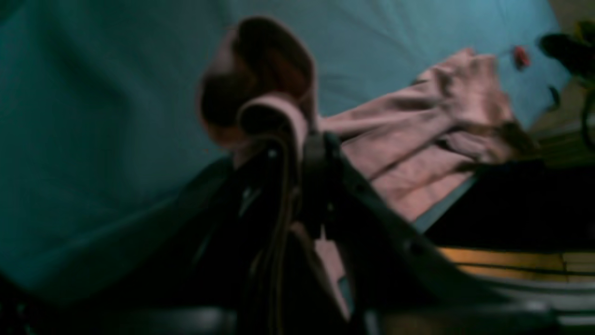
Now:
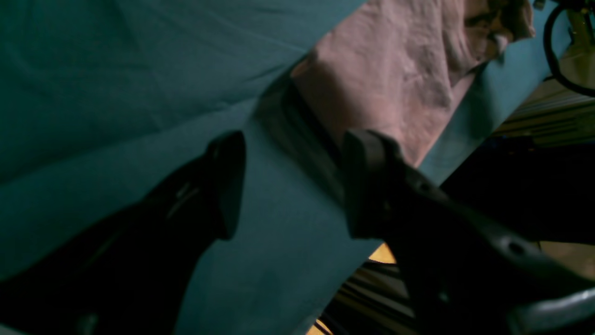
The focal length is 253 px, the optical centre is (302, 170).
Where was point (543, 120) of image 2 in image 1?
[550, 141]
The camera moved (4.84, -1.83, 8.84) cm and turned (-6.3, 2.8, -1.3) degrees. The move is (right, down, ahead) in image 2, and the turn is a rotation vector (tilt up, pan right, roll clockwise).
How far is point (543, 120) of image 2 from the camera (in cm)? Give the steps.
Same point in image 1: (550, 141)
Lens distortion: small
With the camera's turn undone = (550, 141) rotated by (6.3, -2.8, 1.3) degrees = (532, 120)
Parallax in x = 532 - 543 = -11 px
Pixels from centre = 532 - 302 = 230 px
Depth = (focal length × move right - pixels from centre × move ahead) / parallax = (253 × 4.84 - 230 × 8.84) / (-11) = (1224.52 - 2033.2) / (-11) = -808.68 / (-11) = 73.5 cm
